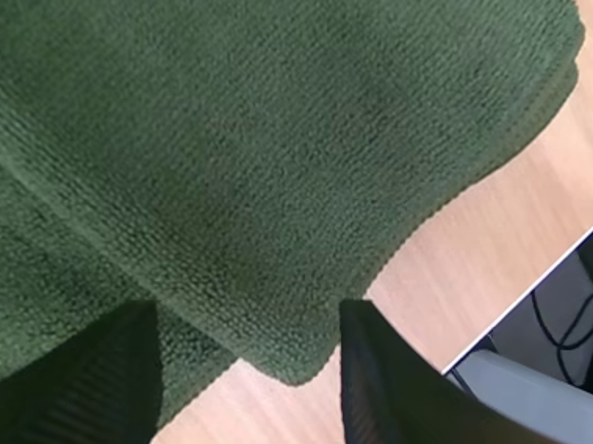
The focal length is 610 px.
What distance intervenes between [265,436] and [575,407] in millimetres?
572

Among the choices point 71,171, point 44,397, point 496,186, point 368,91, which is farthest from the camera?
point 496,186

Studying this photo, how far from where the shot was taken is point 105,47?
14.8 cm

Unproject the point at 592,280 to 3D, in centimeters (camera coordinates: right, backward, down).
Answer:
(49.5, -101.0, 9.8)

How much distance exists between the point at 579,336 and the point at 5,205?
1038mm

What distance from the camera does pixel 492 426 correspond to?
0.232 ft

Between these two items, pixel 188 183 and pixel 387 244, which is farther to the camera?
pixel 387 244

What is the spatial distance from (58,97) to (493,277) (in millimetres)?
152

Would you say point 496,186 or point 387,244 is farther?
point 496,186

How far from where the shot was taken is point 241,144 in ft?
0.528

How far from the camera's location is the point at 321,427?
195 mm

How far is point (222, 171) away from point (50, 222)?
4.4cm

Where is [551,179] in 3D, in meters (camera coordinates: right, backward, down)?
(0.094, -0.220, -0.016)

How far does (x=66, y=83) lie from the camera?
14.5 centimetres

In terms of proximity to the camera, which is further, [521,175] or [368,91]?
[521,175]

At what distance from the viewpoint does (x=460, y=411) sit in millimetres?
75

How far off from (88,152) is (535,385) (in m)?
0.688

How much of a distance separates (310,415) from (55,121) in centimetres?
11.5

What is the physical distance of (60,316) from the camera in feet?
0.519

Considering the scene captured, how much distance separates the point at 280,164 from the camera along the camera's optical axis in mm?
165

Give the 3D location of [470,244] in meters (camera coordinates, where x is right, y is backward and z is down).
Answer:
(0.060, -0.209, 0.008)

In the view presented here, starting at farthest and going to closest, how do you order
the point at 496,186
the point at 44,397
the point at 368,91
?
the point at 496,186 → the point at 368,91 → the point at 44,397

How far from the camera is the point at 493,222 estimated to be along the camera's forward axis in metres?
0.212
